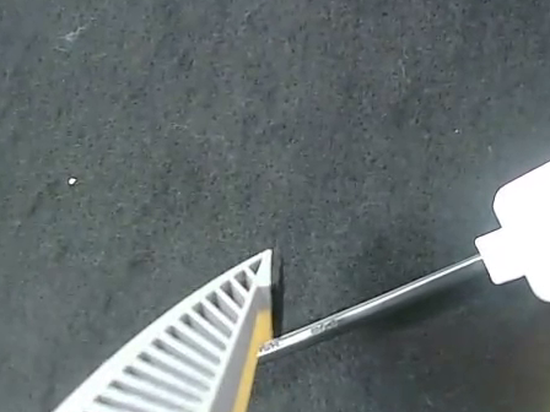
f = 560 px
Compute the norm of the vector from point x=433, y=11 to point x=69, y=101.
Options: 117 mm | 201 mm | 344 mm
117 mm
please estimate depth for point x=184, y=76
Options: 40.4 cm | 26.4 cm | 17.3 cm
17.3 cm
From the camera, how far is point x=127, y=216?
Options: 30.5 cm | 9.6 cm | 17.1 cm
17.1 cm
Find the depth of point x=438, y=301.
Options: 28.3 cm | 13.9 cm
13.9 cm
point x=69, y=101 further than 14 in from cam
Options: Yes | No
No
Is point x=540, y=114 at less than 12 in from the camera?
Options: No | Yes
Yes
